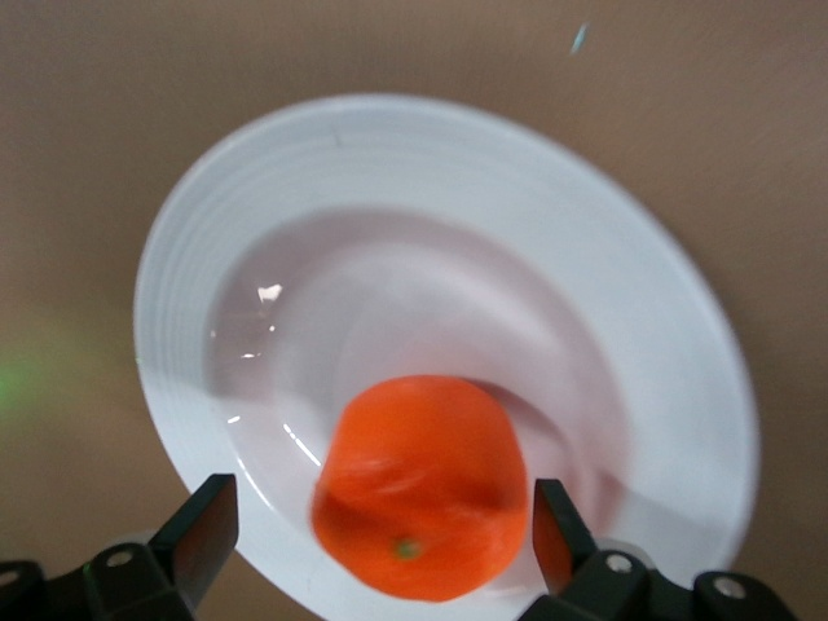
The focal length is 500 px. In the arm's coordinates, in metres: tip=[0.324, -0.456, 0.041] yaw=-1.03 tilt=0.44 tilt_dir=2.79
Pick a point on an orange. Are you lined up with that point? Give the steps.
Orange: pixel (421, 506)
Spot straight below the gripper: (386, 505)
Error right in the picture ≈ 0.017 m
Error up in the picture ≈ 0.017 m
Picture right, in the arm's axes = (cos(yaw), sin(yaw)) = (cos(-1.03), sin(-1.03)) = (0.515, -0.857)
Picture up, in the arm's axes = (-sin(yaw), cos(yaw)) = (0.857, 0.515)
Move = error right × picture right + error up × picture up = 0.017 × (0.515, -0.857) + 0.017 × (0.857, 0.515) = (0.023, -0.006) m
Target = tip + move = (0.324, -0.456) + (0.023, -0.006) = (0.347, -0.462) m
Distance to move = √(0.023² + (-0.006)²) = 0.024 m
Lined up (within 0.02 m)? 0.024 ≥ 0.02, so no
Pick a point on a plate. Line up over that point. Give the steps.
Plate: pixel (647, 298)
Spot straight below the gripper: (386, 505)
Error right in the picture ≈ 0.071 m
Error up in the picture ≈ 0.073 m
Picture right, in the arm's axes = (cos(yaw), sin(yaw)) = (cos(-1.03), sin(-1.03)) = (0.515, -0.857)
Picture up, in the arm's axes = (-sin(yaw), cos(yaw)) = (0.857, 0.515)
Move = error right × picture right + error up × picture up = 0.071 × (0.515, -0.857) + 0.073 × (0.857, 0.515) = (0.099, -0.023) m
Target = tip + move = (0.324, -0.456) + (0.099, -0.023) = (0.423, -0.479) m
Distance to move = √(0.099² + (-0.023)²) = 0.102 m
Lined up before moving (within 0.02 m)? 0.102 ≥ 0.02, so no
